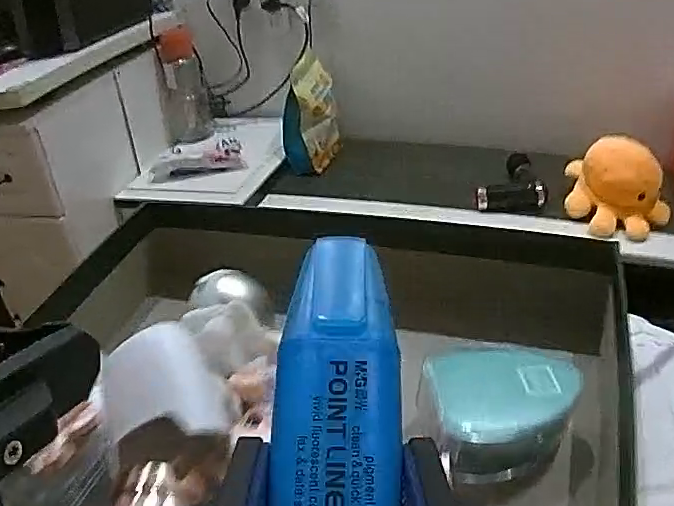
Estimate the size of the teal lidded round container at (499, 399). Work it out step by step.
Real size ≈ 5.9 cm
Opposite edges: (503, 348), (503, 486)
Size in pixels = 486 − 348 = 138 px
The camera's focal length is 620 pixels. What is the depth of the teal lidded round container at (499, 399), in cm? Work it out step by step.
Depth = focal length × real size ÷ size in pixels = 620 × 5.9 ÷ 138 = 26.5 cm
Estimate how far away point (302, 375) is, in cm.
11.8
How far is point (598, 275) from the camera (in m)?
0.29
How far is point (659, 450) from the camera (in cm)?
24.7
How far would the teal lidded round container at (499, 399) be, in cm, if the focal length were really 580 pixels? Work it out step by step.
Depth = focal length × real size ÷ size in pixels = 580 × 5.9 ÷ 138 = 24.8 cm
